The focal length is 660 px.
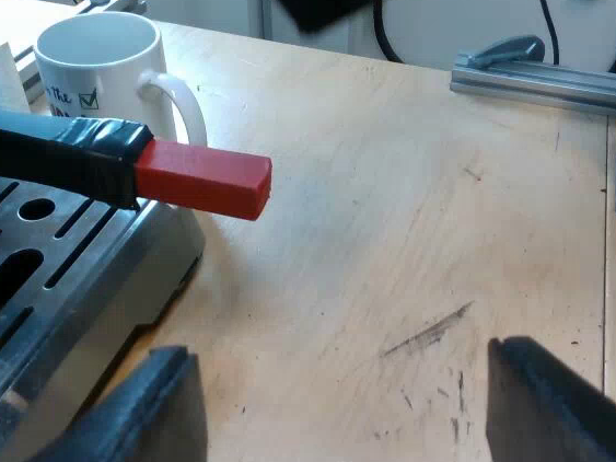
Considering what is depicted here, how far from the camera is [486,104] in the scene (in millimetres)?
566

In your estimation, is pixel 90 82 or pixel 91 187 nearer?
pixel 91 187

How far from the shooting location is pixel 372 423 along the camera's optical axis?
1.094 feet

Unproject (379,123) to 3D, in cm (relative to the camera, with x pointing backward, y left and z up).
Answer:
(-54.4, -5.8, 8.8)

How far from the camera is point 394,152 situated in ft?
1.684

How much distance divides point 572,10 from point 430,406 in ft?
3.763

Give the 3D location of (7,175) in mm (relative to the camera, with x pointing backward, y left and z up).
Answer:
(-248, 110, 20)

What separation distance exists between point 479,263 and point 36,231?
0.261 m

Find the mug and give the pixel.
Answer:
(99, 59)

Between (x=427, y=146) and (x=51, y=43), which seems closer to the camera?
(x=51, y=43)

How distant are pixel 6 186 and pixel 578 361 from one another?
1.093ft

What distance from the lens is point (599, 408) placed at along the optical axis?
0.087 m

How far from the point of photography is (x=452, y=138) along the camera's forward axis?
0.528 m

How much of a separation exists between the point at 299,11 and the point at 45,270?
0.206 meters

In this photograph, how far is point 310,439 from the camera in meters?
0.326

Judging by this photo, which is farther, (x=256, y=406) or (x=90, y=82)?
(x=90, y=82)

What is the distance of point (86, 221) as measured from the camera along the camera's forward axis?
0.360 meters

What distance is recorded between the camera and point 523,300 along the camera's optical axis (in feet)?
1.302
